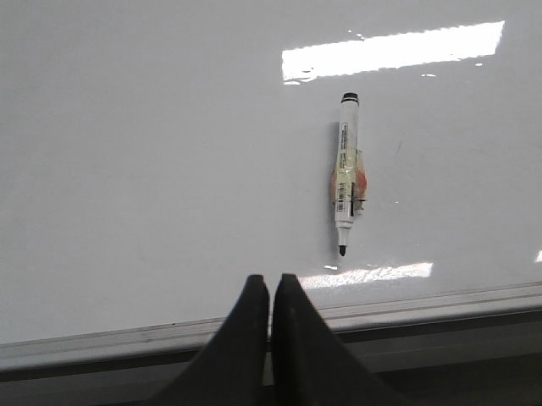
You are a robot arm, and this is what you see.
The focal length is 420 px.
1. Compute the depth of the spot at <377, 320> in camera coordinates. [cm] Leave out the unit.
33.3
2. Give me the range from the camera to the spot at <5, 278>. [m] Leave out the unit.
0.345
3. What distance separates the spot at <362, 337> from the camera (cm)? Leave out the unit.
34.8
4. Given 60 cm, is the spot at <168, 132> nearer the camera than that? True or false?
true
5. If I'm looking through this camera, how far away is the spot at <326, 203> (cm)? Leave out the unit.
35.5
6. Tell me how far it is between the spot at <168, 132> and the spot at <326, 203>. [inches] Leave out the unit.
6.2
